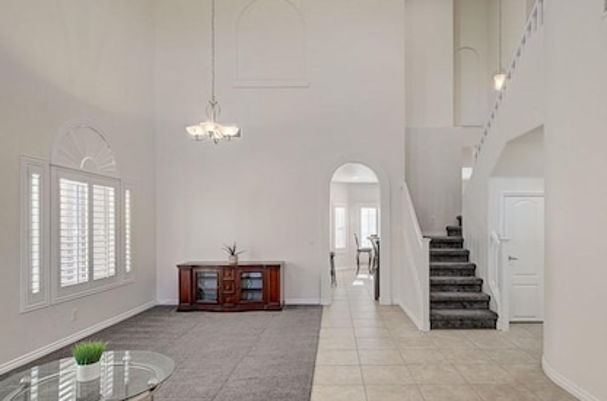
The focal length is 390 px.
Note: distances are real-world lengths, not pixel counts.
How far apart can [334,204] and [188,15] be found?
6.92 metres

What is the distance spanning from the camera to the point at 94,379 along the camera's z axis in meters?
2.43

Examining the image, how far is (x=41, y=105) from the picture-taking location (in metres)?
4.69

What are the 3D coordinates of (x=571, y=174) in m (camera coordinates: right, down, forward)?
(2.35, -0.22, 3.26)

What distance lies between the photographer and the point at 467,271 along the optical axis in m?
6.14

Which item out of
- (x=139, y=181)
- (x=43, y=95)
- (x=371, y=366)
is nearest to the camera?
(x=371, y=366)

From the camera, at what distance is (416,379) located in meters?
3.51

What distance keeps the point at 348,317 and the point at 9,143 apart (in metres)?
4.76

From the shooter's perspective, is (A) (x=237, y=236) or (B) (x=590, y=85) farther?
(A) (x=237, y=236)

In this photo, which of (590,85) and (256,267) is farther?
(256,267)

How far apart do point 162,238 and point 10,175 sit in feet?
10.9

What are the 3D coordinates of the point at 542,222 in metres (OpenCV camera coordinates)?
(3.54, 0.33, 5.48)

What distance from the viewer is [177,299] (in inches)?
285

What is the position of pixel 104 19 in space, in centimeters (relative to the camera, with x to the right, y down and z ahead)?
(-276, -250, 603)

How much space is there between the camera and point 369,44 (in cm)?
738

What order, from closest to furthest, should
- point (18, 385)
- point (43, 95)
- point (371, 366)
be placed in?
point (18, 385) < point (371, 366) < point (43, 95)

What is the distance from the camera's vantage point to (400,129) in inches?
283

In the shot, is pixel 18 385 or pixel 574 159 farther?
pixel 574 159

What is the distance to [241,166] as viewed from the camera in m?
7.39

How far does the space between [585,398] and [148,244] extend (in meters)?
6.56

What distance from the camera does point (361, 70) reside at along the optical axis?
24.1 ft

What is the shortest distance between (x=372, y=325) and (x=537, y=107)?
3513mm

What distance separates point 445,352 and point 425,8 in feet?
24.8
